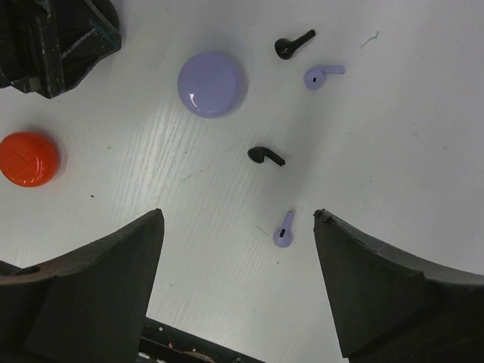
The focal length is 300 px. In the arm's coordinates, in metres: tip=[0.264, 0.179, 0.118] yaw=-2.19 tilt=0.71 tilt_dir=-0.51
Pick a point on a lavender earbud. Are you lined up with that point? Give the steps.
Lavender earbud: pixel (314, 77)
Spot straight below the gripper: (249, 179)
Offset right in the image ≈ 0.050 m
Offset up in the image ≈ 0.083 m
Image right, in the arm's axes = (cos(yaw), sin(yaw)) = (cos(-2.19), sin(-2.19)) = (-0.580, -0.814)
Image up, in the arm's axes = (-sin(yaw), cos(yaw)) = (0.814, -0.580)
Move = offset right × image right + offset up × image up = 0.050 × (-0.580, -0.814) + 0.083 × (0.814, -0.580) = (0.039, -0.089) m
Target = tip + move = (0.264, 0.179) + (0.039, -0.089) = (0.303, 0.090) m
Length of the move = √(0.039² + (-0.089)²) = 0.097 m
Lined up (within 0.02 m)? 0.097 ≥ 0.02, so no
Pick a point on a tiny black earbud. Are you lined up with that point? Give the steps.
Tiny black earbud: pixel (258, 153)
Spot straight below the gripper: (249, 179)
Offset right in the image ≈ 0.008 m
Offset up in the image ≈ 0.024 m
Image right, in the arm's axes = (cos(yaw), sin(yaw)) = (cos(-2.19), sin(-2.19)) = (-0.580, -0.814)
Image up, in the arm's axes = (-sin(yaw), cos(yaw)) = (0.814, -0.580)
Move = offset right × image right + offset up × image up = 0.008 × (-0.580, -0.814) + 0.024 × (0.814, -0.580) = (0.015, -0.020) m
Target = tip + move = (0.264, 0.179) + (0.015, -0.020) = (0.279, 0.159) m
Length of the move = √(0.015² + (-0.020)²) = 0.025 m
Lined up (within 0.02 m)? 0.025 ≥ 0.02, so no
